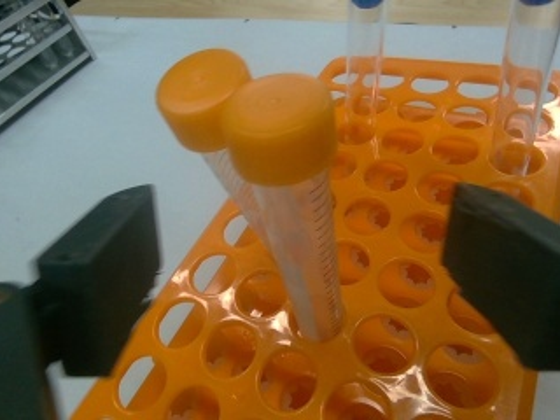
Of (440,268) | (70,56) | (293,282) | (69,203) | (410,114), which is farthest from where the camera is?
(70,56)

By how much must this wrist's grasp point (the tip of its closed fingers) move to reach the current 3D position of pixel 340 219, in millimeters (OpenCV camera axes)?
(17, -3, 38)

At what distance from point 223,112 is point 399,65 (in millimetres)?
168

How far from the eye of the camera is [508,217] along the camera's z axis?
76 millimetres

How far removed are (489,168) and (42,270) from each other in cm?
15.3

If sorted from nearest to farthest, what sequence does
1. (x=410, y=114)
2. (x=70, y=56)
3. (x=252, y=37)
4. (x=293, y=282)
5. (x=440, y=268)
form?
(x=293, y=282) → (x=440, y=268) → (x=410, y=114) → (x=252, y=37) → (x=70, y=56)

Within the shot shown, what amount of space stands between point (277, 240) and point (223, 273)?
0.210 feet

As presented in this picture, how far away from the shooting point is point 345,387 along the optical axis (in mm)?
113

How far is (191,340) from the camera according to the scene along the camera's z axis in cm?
13.5

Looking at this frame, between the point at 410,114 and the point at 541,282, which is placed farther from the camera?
the point at 410,114

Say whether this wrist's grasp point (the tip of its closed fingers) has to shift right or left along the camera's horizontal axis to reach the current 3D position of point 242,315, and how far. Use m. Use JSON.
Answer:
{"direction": "left", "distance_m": 0.020}

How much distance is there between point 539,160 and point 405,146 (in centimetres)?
5.2

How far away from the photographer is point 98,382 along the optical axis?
0.130 meters

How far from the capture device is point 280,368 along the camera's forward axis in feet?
0.398

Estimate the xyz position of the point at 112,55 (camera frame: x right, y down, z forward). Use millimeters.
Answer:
(-181, -168, 407)

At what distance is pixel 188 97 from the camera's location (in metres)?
0.077

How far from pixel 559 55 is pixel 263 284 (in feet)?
0.860

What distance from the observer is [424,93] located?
189 millimetres

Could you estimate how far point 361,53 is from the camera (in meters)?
0.150

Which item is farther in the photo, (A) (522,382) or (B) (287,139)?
(A) (522,382)

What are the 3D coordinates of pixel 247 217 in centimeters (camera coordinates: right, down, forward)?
(-1.0, 0.3, 12.1)

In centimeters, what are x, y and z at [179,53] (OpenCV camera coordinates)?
(-10.1, -15.7, 37.8)

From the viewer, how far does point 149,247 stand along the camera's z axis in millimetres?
86

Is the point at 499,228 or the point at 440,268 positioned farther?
the point at 440,268

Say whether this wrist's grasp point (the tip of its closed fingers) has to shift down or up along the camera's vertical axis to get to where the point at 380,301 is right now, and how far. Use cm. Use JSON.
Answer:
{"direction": "down", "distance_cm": 2.4}

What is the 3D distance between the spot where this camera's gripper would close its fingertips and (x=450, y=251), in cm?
4.0

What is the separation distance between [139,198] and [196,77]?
0.097ft
